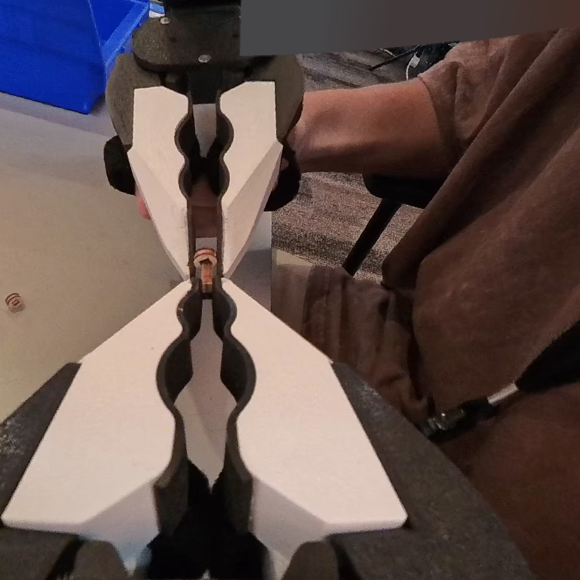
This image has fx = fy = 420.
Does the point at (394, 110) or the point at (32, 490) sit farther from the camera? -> The point at (394, 110)
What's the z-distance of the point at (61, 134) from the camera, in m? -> Approximately 0.357 meters
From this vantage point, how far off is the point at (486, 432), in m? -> Approximately 0.225 meters
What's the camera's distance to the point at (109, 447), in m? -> Approximately 0.068 meters
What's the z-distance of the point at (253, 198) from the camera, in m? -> Approximately 0.166 meters
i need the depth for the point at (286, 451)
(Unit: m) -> Approximately 0.074 meters
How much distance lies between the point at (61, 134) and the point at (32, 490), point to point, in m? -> Approximately 0.384 meters
